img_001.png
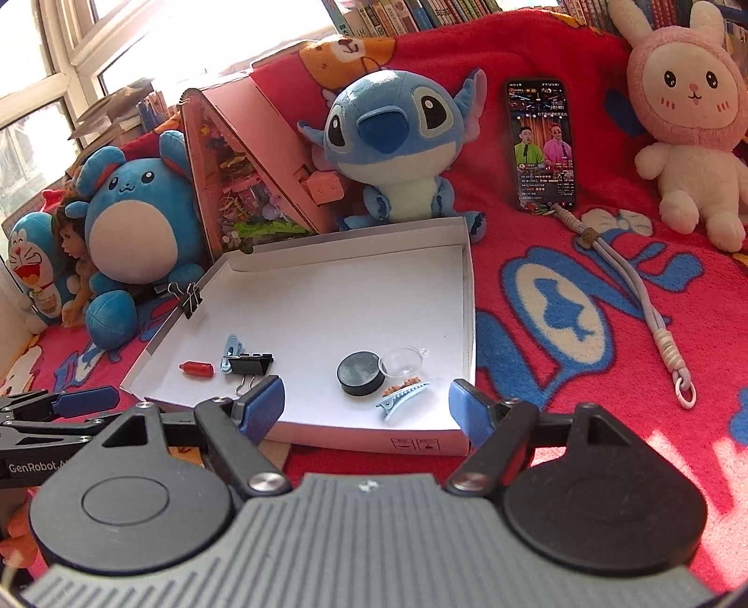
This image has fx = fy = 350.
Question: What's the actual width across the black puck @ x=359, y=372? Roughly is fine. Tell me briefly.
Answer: The black puck @ x=359, y=372: about 30 millimeters.

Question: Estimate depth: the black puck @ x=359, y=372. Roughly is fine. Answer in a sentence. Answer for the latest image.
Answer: That's 240 millimeters.

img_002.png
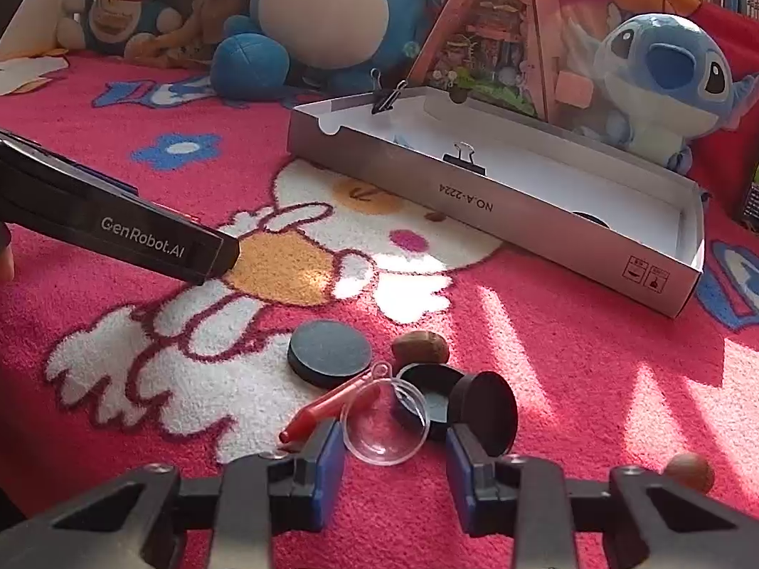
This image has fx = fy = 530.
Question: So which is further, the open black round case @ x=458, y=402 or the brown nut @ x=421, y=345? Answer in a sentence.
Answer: The brown nut is the more distant one.

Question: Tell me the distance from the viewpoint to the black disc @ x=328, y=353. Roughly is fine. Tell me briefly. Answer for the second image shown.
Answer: 205 millimeters or so.

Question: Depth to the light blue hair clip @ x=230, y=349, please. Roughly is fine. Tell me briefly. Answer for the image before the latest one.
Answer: Depth: 291 millimeters.

